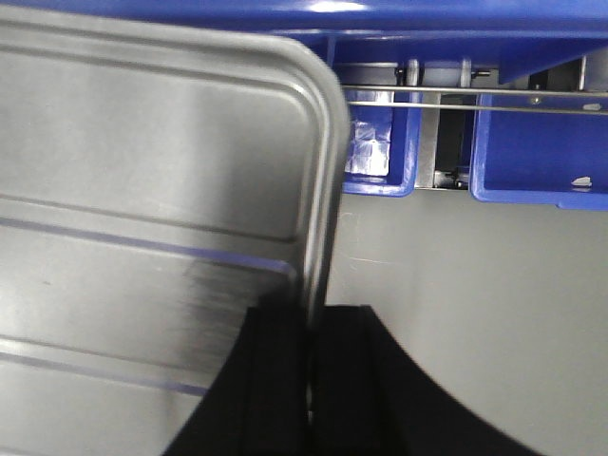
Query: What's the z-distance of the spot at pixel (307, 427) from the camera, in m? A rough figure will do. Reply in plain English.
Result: The depth of the spot at pixel (307, 427) is 0.07 m.
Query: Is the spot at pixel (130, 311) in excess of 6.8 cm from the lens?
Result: Yes
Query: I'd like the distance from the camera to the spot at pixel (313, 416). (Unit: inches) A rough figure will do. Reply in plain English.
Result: In camera coordinates, the spot at pixel (313, 416) has a depth of 3 in.
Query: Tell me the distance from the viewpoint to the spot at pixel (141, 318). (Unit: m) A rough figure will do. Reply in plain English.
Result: The distance between the lens and the spot at pixel (141, 318) is 0.13 m.
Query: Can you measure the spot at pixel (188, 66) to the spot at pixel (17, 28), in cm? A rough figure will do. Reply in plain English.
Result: A straight line from the spot at pixel (188, 66) to the spot at pixel (17, 28) would be 4 cm long.
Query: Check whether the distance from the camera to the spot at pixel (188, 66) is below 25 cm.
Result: Yes
